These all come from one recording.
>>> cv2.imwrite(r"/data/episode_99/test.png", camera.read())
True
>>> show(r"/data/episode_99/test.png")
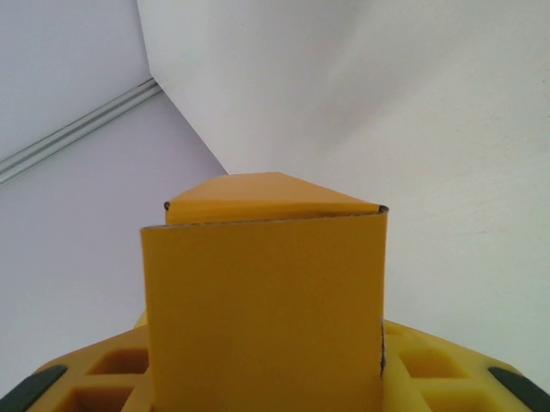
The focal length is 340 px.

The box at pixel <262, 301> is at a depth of 5.3 cm.
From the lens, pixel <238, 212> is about 5.3 cm away.
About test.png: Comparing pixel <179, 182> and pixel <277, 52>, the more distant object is pixel <179, 182>.
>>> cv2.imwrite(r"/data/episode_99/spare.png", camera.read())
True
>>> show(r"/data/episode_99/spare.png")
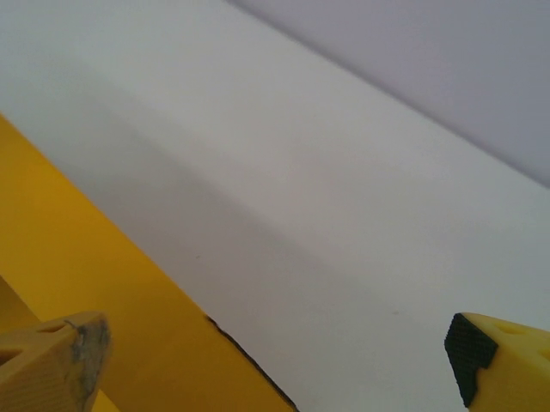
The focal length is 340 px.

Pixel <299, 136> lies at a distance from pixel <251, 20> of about 19.8 cm.
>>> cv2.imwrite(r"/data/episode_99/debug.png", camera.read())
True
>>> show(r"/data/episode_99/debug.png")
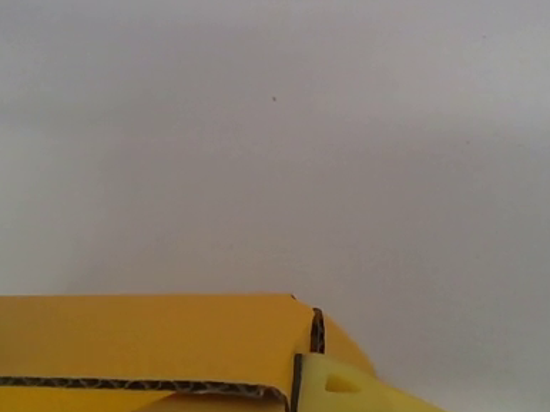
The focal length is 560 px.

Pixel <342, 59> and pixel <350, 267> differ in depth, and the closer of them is pixel <350, 267>.
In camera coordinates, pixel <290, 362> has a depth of 8.7 cm.
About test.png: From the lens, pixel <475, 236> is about 27.1 cm away.
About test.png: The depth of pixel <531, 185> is 20.6 cm.
